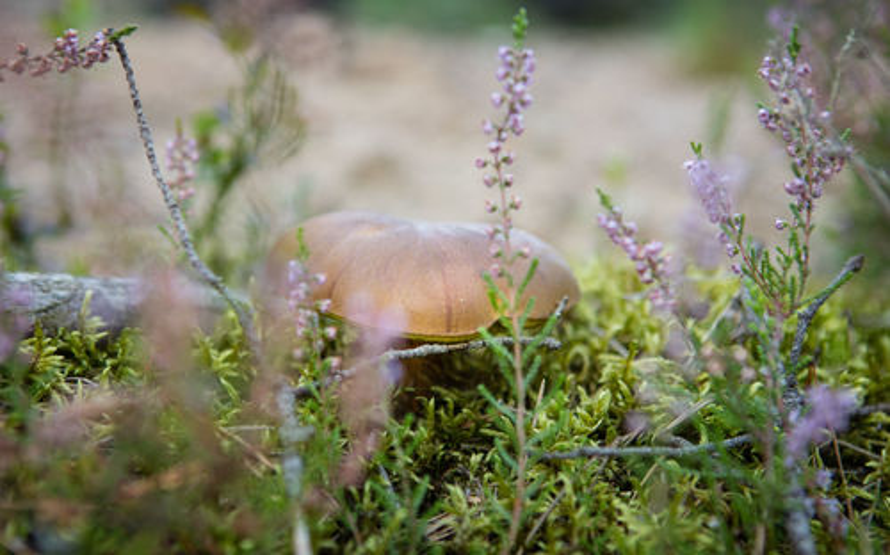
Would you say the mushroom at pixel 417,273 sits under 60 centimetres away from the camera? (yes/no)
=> Yes
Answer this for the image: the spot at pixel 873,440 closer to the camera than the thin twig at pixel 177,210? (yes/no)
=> No
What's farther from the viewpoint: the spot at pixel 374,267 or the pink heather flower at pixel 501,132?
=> That's the spot at pixel 374,267.
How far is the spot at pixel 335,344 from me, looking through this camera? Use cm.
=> 29.7 centimetres or so.
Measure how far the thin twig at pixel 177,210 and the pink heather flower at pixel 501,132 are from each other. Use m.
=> Roughly 0.095 metres.
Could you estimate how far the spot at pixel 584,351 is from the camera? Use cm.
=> Roughly 30.7 centimetres.
